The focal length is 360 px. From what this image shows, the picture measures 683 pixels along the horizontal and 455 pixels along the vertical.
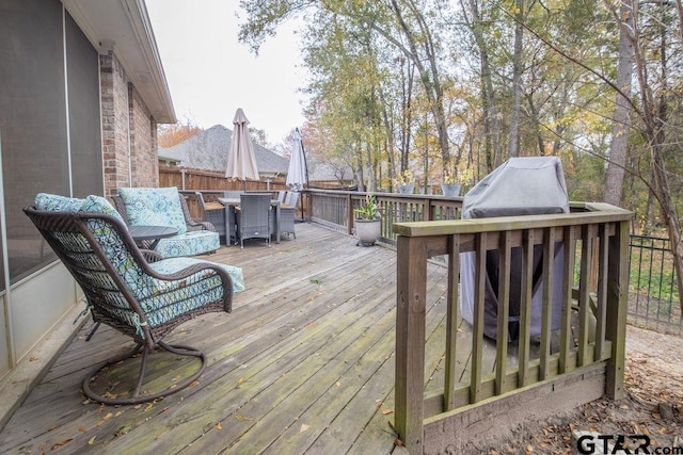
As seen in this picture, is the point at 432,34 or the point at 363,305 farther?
the point at 432,34

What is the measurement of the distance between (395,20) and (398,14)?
0.63 metres

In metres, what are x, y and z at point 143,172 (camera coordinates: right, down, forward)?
(-3.45, -0.97, 6.20)

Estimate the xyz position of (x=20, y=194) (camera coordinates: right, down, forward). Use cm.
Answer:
(-203, -21, 225)

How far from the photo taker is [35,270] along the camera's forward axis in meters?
2.38

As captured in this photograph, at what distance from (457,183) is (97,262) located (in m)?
4.84

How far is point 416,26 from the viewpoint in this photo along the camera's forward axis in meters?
11.1

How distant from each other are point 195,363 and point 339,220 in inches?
244

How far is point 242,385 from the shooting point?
1952mm

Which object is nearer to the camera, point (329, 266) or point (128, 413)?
point (128, 413)

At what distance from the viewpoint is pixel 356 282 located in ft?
13.1

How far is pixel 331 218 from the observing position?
874cm

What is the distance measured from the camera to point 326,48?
39.5 ft

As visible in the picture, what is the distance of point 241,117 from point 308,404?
6316 mm

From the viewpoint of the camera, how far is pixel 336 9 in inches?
398

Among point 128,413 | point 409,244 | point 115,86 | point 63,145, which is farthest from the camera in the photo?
point 115,86

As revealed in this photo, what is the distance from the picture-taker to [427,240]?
146 centimetres

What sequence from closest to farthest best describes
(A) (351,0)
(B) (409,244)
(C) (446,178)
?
(B) (409,244)
(C) (446,178)
(A) (351,0)

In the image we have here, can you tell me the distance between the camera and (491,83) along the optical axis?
378 inches

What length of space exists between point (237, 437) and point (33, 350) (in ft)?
5.36

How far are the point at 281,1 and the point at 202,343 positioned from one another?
10671mm

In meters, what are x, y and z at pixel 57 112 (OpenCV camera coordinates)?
(-2.27, -0.92, 2.83)
